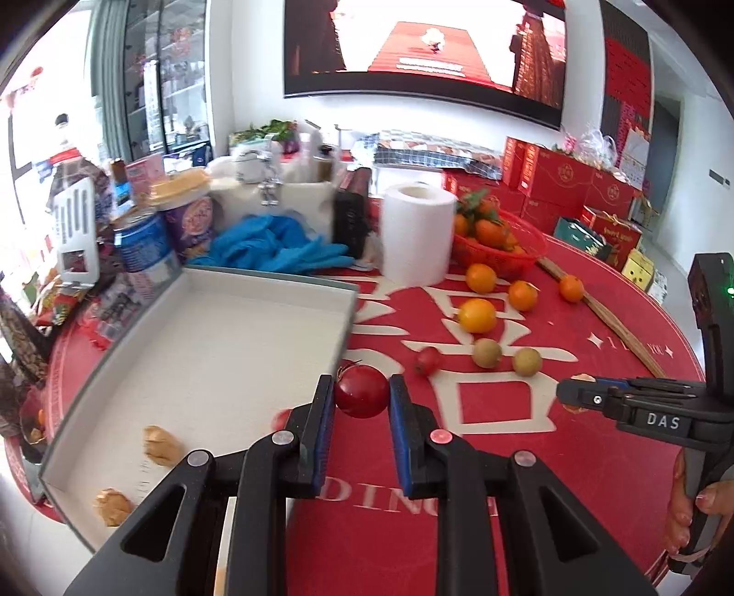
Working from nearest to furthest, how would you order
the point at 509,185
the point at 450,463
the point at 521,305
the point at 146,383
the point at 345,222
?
the point at 450,463, the point at 146,383, the point at 521,305, the point at 345,222, the point at 509,185

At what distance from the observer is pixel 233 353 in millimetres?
230

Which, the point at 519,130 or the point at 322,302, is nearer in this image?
the point at 322,302

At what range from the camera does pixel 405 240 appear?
0.279 meters

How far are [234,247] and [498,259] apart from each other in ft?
1.005

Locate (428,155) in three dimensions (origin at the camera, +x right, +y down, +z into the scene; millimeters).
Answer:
(383, -881, 1374)

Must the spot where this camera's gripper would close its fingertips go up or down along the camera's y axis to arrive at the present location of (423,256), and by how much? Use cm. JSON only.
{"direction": "up", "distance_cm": 9.4}

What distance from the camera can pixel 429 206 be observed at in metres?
0.251

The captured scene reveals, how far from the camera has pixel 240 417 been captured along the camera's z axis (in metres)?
0.185

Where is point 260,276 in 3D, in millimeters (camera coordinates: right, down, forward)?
(-100, -36, 268)

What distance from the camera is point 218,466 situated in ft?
0.218

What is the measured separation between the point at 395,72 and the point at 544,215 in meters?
1.250

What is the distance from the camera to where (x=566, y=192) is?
112.1cm

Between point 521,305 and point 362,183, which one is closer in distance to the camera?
point 521,305

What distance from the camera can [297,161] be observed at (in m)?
0.284

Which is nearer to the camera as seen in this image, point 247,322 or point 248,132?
point 247,322

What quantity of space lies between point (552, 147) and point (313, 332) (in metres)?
2.200

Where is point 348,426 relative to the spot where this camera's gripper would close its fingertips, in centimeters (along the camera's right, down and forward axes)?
(-0.8, 4.5, 5.7)

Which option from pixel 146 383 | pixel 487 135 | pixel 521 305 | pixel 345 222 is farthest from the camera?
pixel 487 135

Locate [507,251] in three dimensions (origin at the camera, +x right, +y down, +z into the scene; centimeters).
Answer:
(19.0, -8.0, 32.2)

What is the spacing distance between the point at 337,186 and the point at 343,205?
0.123 feet

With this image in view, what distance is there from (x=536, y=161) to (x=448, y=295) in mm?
1330

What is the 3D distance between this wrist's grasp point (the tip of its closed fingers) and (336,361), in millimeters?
79

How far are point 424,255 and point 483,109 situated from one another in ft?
6.104

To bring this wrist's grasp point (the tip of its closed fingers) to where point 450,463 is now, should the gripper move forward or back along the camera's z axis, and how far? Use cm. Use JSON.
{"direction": "back", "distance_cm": 6.6}

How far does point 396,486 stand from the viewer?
15.4 cm

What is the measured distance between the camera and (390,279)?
0.320 meters
